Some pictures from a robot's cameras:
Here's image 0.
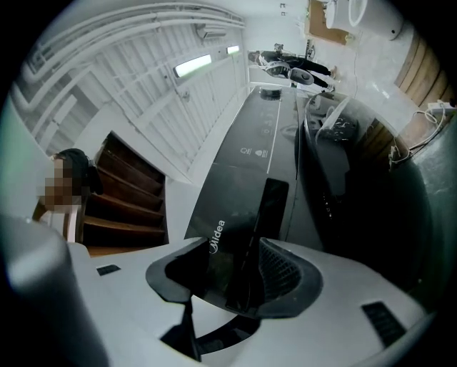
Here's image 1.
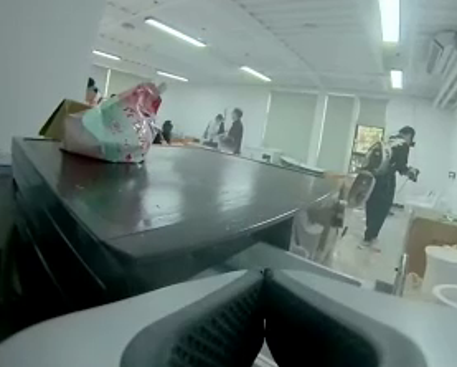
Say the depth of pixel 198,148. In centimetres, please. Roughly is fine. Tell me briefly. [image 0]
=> Maybe 302 centimeters.
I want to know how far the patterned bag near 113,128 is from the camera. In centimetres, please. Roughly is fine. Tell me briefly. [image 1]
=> Estimated at 43 centimeters.
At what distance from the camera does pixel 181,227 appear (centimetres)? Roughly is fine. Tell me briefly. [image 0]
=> Maybe 164 centimeters.
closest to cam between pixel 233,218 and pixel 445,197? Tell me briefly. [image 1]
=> Pixel 233,218.
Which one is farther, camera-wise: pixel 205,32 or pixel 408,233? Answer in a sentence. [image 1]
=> Pixel 205,32 is deeper.
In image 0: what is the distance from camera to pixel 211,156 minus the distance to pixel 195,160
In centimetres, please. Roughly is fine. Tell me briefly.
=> Estimated 81 centimeters.
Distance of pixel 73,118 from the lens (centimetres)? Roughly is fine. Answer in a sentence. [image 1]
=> It's 40 centimeters away.
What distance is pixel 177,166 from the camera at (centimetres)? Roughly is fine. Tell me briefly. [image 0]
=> 211 centimeters or so.
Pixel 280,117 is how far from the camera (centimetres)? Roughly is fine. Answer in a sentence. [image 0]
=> I'd say 19 centimeters.
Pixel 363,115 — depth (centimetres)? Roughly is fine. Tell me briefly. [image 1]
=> About 429 centimeters.
